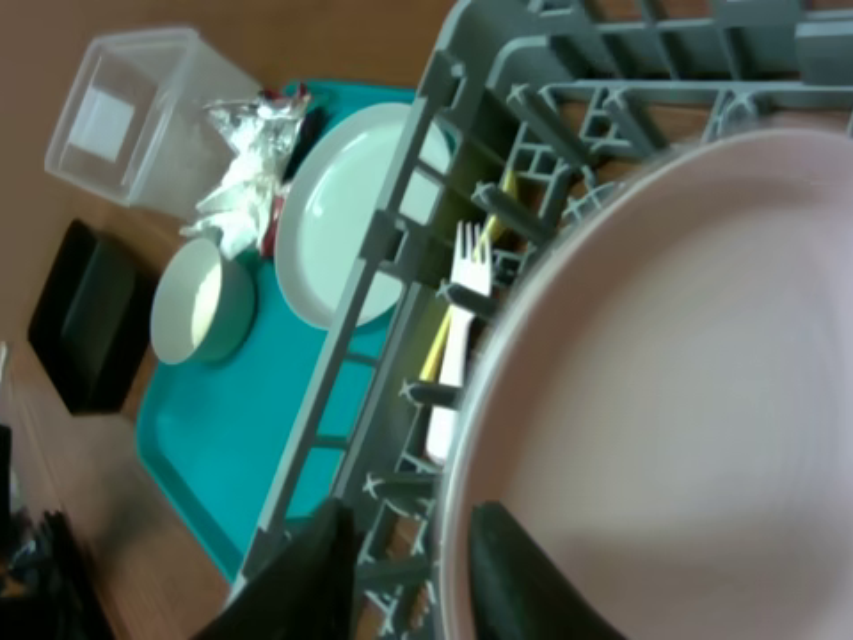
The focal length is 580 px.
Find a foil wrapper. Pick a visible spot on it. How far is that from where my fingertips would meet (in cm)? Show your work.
Where the fingertips would meet: at (407, 529), depth ≈ 9.5 cm
Foil wrapper: at (258, 123), depth ≈ 51.7 cm
Forward = object depth − fingertip depth = 51.7 − 9.5 = 42.2 cm
Right of the fingertips ≈ -13.5 cm
Down from the fingertips ≈ -20.9 cm
Straight-line distance = √(forward² + right² + down²) = √(42.2² + (-13.5)² + (-20.9)²) = 49.0 cm
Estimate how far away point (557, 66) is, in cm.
33.2
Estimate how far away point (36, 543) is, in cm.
67.3
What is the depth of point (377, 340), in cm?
43.2
